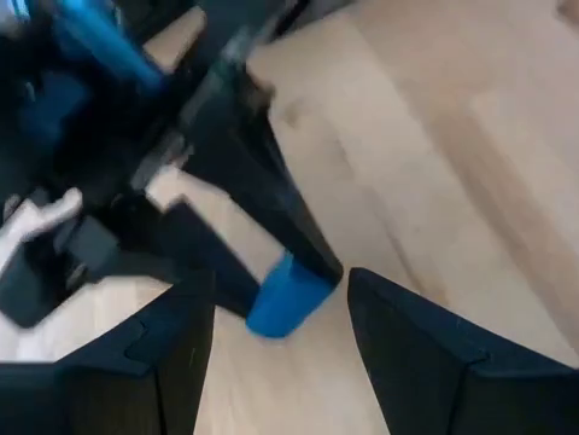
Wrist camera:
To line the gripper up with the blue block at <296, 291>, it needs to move 0.006m to the right.
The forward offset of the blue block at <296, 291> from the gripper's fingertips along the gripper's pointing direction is 0.024m.
